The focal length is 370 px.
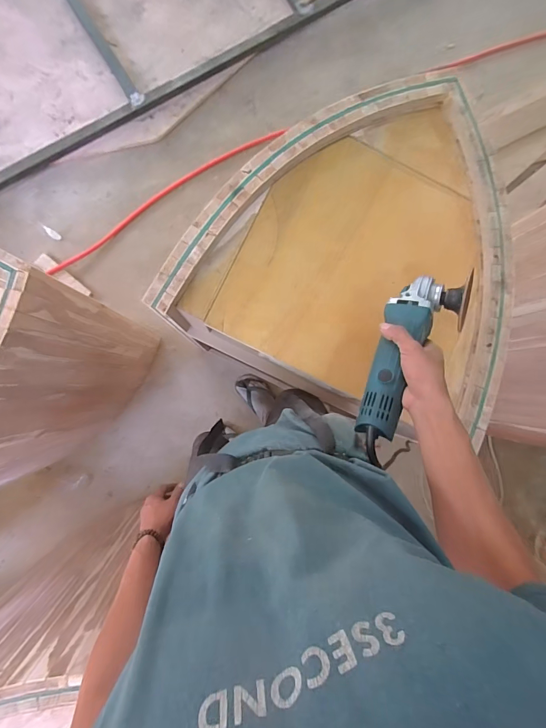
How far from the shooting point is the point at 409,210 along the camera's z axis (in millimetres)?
663

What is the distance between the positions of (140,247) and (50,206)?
0.406 metres

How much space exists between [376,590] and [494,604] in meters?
0.061

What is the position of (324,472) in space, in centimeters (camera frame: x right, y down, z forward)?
(5.7, 11.9, 40.6)

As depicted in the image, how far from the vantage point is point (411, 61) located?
174.0cm

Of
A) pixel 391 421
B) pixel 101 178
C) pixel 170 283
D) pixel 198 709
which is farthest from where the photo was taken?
pixel 101 178

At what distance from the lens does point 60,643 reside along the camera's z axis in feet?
2.093

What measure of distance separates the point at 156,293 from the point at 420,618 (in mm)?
525

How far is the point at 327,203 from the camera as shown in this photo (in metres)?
0.651

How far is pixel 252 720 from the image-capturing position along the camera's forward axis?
0.583ft

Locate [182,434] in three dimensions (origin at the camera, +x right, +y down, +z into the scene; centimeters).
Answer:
(-38.1, 29.7, 154.3)

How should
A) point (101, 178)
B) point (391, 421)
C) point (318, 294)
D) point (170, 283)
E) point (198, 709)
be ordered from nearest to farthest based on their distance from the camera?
point (198, 709) → point (391, 421) → point (170, 283) → point (318, 294) → point (101, 178)

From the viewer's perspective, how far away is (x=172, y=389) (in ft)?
5.046

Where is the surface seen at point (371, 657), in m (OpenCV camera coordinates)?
(0.049, 0.147, 0.184)

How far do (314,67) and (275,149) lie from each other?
54.39 inches

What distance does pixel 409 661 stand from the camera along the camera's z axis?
178mm

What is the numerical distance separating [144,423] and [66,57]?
1.539m

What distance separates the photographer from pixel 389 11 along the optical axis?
1.593 meters

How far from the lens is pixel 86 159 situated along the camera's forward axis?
1509 mm

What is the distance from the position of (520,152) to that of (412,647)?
2.154 m

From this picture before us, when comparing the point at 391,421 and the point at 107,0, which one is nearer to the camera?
the point at 391,421

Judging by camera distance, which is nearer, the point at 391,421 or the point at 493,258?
the point at 391,421

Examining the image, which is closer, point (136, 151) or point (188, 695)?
point (188, 695)
